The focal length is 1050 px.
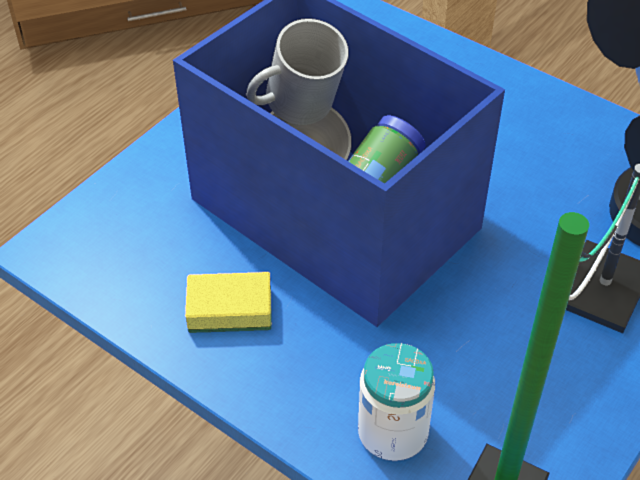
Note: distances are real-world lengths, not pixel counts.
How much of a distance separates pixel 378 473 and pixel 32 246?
19.90 inches

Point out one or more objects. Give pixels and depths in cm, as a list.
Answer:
- jar (396,401): 98.8 cm

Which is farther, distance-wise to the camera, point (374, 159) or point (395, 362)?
point (374, 159)

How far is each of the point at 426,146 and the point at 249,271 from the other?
257 mm

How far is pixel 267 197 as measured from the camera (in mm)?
1181

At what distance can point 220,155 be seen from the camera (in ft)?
3.93

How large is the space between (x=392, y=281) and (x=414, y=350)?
0.14 meters

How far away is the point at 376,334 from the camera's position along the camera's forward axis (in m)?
1.18

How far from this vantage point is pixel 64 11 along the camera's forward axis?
256.0cm

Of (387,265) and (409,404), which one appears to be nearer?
(409,404)

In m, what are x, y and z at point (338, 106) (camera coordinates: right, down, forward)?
(0.023, -0.168, 1.324)

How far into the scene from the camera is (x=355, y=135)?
133.5 cm

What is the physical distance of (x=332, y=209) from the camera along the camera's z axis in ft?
3.61

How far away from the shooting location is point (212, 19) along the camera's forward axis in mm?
2941

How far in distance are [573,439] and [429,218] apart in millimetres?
275

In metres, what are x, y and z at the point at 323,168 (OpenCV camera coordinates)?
(0.004, -0.073, 1.068)

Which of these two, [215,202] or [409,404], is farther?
[215,202]

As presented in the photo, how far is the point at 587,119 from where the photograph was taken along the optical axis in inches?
55.46
